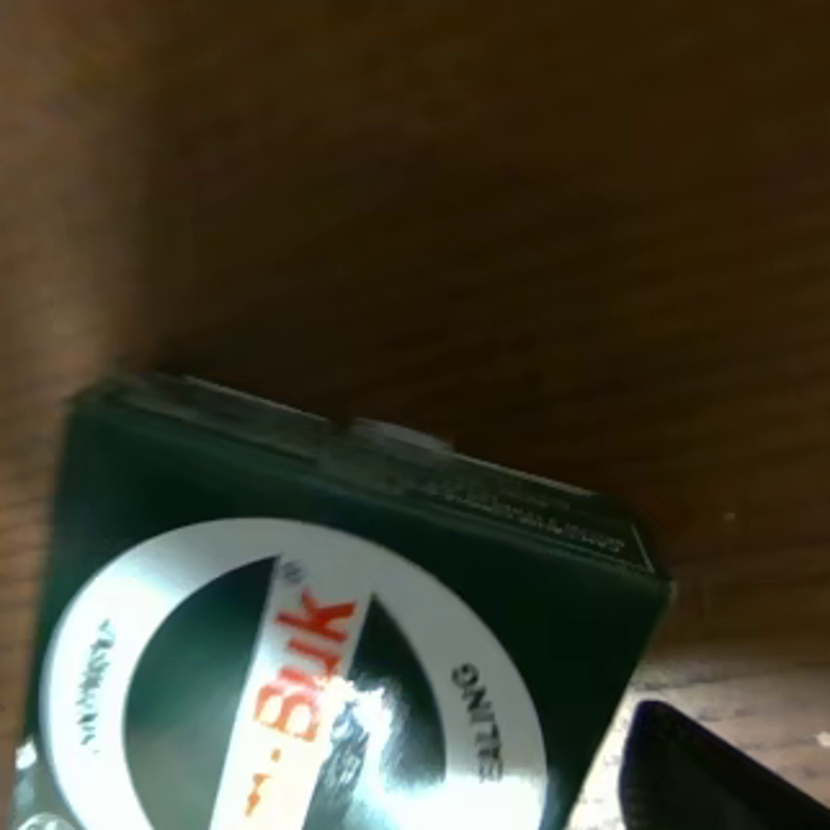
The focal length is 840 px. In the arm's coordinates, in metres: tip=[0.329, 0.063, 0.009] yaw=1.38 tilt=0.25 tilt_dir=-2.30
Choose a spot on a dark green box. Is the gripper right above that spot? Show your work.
Dark green box: at (349, 609)
Where the gripper would land: (292, 767)
Offset right in the picture ≈ 0.007 m
Offset up in the picture ≈ 0.024 m
Picture right, in the arm's axes = (cos(yaw), sin(yaw)) = (cos(1.38), sin(1.38)) = (0.190, 0.982)
Picture up, in the arm's axes = (-sin(yaw), cos(yaw)) = (-0.982, 0.190)
Move = offset right × picture right + offset up × picture up = 0.007 × (0.190, 0.982) + 0.024 × (-0.982, 0.190) = (-0.022, 0.011) m
Target = tip + move = (0.329, 0.063) + (-0.022, 0.011) = (0.307, 0.074) m
Length of the move = √((-0.022)² + 0.011²) = 0.025 m
Lined up (within 0.02 m)? 0.025 ≥ 0.02, so no
